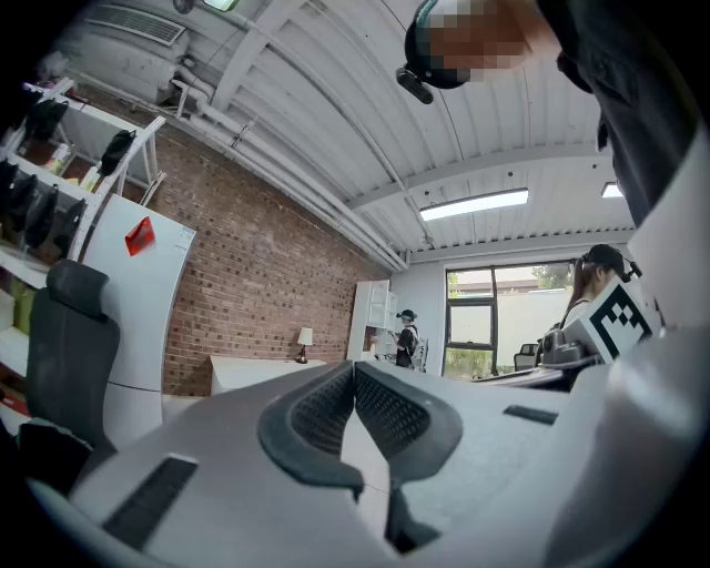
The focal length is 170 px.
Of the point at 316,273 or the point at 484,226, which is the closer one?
the point at 316,273

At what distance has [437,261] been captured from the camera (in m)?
3.18

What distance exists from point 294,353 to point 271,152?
2000 mm

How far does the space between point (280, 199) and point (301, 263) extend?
0.77 metres

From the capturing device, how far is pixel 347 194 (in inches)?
84.02

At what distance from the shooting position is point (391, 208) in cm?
227.1

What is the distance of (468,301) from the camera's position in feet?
9.39

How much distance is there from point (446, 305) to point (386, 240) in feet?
5.77

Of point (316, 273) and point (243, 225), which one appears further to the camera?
point (316, 273)

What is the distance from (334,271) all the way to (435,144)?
1.90 m

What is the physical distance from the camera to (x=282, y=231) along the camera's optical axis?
1680 mm

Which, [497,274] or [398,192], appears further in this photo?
[497,274]

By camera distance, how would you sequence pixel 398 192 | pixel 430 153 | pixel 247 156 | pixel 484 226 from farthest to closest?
pixel 484 226, pixel 398 192, pixel 430 153, pixel 247 156

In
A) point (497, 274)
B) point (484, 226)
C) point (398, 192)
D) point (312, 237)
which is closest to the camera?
point (398, 192)

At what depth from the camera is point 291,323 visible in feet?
5.62

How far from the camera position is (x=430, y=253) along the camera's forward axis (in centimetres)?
322.1

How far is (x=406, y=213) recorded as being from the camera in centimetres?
234.4

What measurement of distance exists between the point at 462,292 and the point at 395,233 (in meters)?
1.78

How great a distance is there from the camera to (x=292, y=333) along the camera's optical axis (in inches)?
67.40

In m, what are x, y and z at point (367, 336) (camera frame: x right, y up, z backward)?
(0.206, -0.864, -2.520)

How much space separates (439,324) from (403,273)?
1.31 m

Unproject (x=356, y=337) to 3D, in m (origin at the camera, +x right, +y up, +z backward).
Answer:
(0.030, -0.798, -2.280)

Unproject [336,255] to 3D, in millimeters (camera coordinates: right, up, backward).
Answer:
(-255, 368, -2344)
